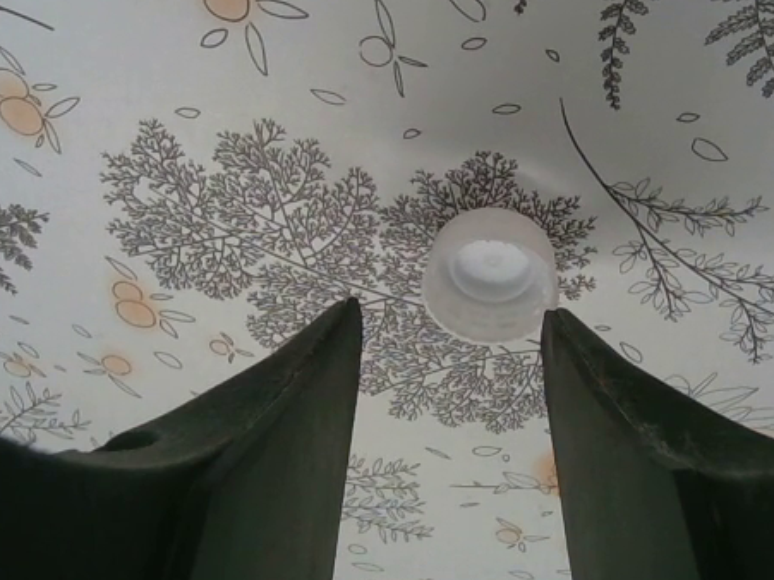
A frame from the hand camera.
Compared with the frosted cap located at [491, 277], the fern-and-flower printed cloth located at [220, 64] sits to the left in the photo.
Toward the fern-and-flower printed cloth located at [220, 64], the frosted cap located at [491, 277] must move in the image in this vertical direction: up.
